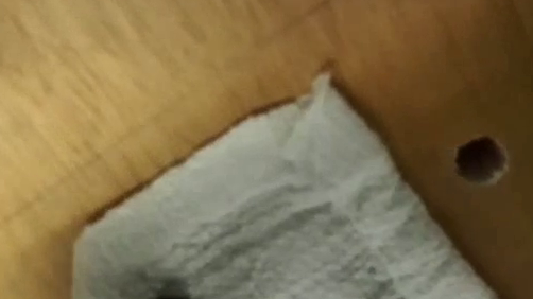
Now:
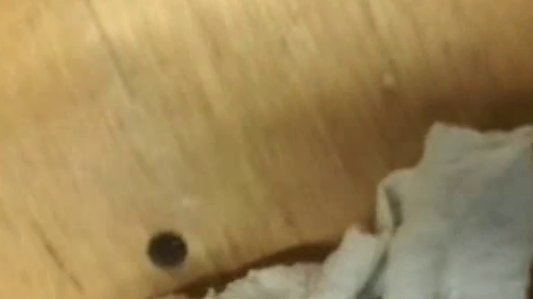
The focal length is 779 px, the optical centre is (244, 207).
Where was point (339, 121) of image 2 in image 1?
out of view
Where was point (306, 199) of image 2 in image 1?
out of view
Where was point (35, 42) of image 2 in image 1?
out of view
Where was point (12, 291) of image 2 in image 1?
out of view
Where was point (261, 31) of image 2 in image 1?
out of view
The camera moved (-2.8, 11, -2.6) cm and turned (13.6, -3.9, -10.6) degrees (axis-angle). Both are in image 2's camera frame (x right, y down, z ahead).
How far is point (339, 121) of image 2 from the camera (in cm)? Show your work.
Same point in image 1: out of view, so can't triangulate
Depth by eye ≈ 17.7 cm
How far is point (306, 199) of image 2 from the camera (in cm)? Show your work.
Same point in image 1: out of view, so can't triangulate
Depth by eye ≈ 18.0 cm
